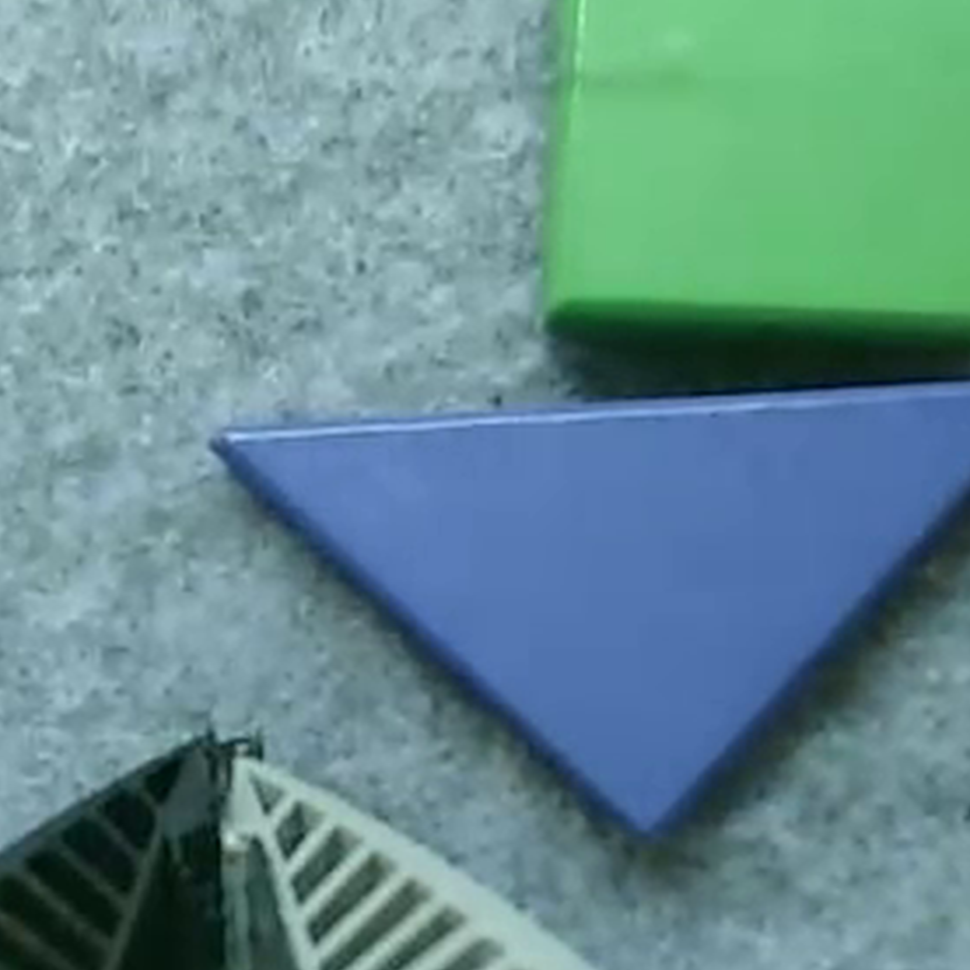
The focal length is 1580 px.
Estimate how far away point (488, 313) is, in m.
0.128
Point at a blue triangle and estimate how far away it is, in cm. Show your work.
Position in the image: (656, 572)
Opposite edges: (632, 405), (661, 828)
Size in the image = √((661 − 632)² + (828 − 405)²) = 424 px
Physical size ≈ 3.1 cm
Depth = focal length × physical size / size in the image = 1580 × 3.1 / 424 = 11.6 cm
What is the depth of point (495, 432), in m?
0.118
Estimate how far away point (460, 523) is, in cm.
11.8
